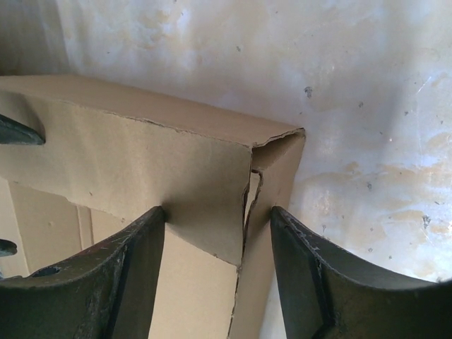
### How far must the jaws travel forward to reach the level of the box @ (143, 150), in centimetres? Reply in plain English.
In the gripper's forward direction, the gap from the tips to the box @ (143, 150) measures 1.5 cm.

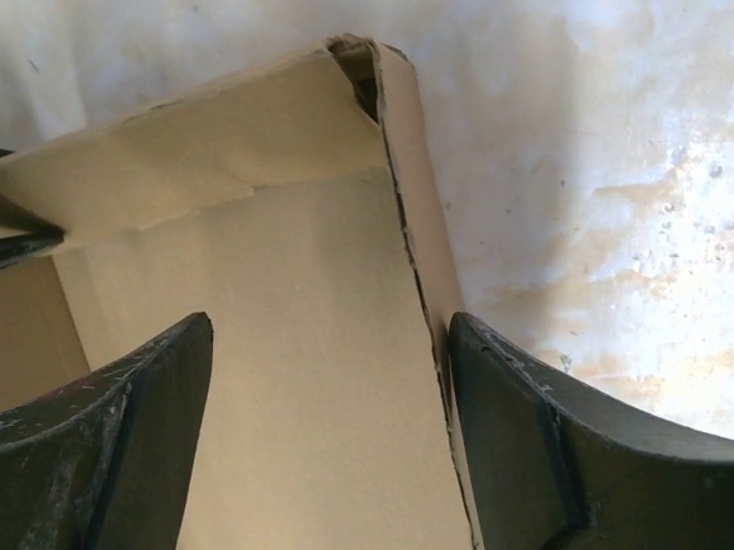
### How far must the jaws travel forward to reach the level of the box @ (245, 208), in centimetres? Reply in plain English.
In the gripper's forward direction, the gap from the tips to the box @ (245, 208) measures 6.6 cm.

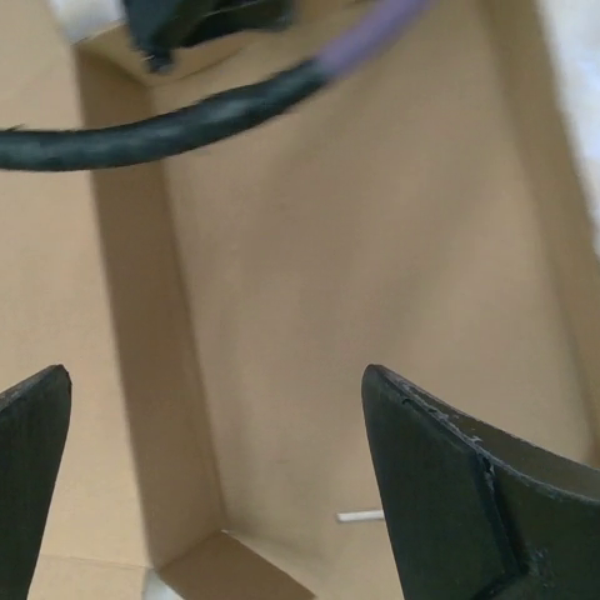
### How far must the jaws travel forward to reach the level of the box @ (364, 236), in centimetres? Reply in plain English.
In the gripper's forward direction, the gap from the tips to the box @ (364, 236) measures 11.8 cm.

